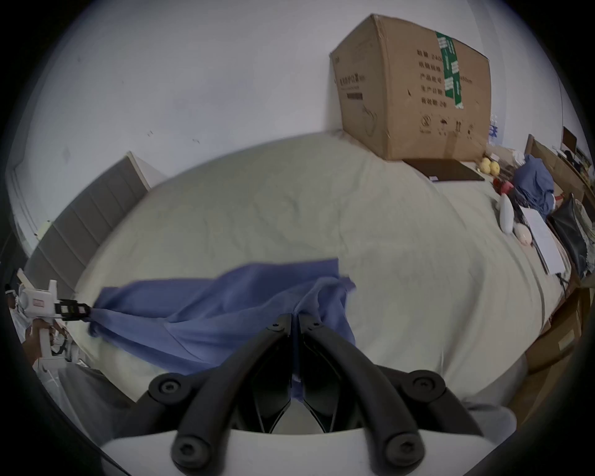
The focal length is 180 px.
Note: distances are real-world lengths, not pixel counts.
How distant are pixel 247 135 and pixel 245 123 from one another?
0.08 m

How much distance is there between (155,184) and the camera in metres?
1.06

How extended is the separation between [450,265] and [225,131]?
1.20 m

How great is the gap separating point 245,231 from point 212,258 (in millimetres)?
86

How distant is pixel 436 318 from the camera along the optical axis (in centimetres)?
16.0

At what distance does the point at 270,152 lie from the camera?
2.457 feet

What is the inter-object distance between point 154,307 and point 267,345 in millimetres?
306

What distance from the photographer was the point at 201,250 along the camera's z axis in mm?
331

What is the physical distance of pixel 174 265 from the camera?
0.32m

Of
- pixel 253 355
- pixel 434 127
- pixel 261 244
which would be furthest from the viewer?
pixel 434 127

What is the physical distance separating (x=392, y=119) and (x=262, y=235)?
19.45 inches

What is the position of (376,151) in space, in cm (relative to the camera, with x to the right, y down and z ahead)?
(28.0, -30.9, 53.4)

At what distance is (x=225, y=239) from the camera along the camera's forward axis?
341 mm

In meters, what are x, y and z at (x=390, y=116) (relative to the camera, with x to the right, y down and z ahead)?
(0.272, -0.359, 0.388)

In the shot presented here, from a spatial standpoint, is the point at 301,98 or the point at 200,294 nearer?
the point at 200,294

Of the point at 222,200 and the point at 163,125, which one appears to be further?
the point at 163,125

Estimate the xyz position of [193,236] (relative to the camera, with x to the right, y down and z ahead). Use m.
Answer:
(-0.249, -0.004, 0.375)

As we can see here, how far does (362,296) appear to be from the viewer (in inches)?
8.18

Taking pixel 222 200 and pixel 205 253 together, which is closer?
pixel 205 253

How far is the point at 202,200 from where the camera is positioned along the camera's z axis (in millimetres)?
508

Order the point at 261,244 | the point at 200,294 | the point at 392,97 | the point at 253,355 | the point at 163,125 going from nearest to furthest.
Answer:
the point at 253,355 < the point at 200,294 < the point at 261,244 < the point at 392,97 < the point at 163,125

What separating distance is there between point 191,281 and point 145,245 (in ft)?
1.04

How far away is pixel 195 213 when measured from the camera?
0.46m
